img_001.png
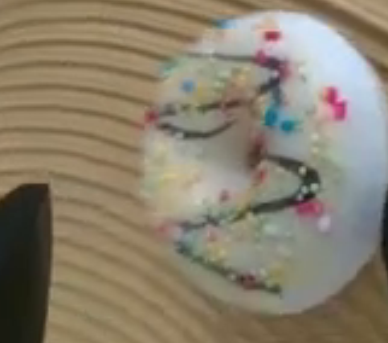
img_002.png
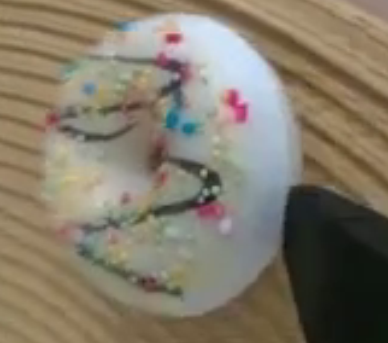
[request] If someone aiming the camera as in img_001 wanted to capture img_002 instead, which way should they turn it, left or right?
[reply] right
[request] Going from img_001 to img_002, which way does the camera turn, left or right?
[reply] right
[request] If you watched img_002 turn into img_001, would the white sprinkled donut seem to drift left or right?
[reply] right
